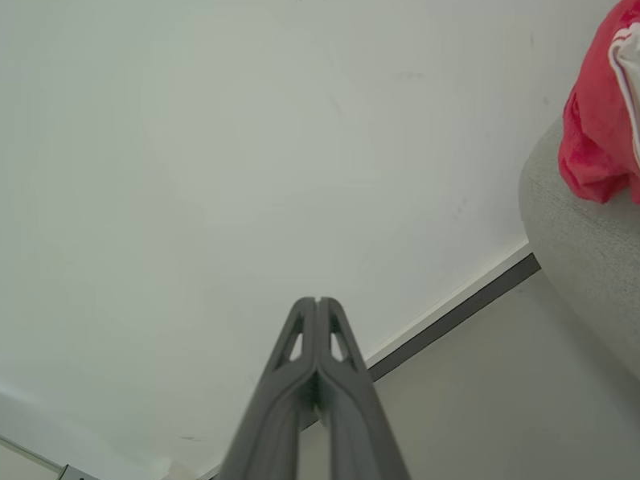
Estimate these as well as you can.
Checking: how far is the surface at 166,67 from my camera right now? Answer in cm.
59.1 centimetres
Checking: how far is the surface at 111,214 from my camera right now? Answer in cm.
68.3 centimetres
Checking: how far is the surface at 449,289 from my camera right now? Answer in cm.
75.0 centimetres
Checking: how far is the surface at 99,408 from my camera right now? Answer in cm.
88.3 centimetres
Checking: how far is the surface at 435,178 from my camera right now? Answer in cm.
66.0 centimetres
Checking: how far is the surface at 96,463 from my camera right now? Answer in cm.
97.1 centimetres
